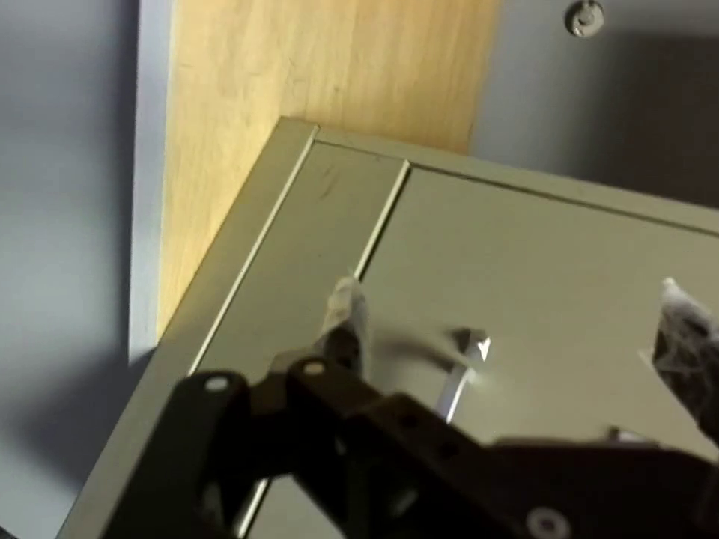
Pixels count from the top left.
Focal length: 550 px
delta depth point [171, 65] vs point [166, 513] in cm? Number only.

26.7

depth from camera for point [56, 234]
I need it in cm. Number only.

40.2

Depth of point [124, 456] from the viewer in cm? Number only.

38.2

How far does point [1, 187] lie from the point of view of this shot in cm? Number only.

39.8

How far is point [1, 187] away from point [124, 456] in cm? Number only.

20.3

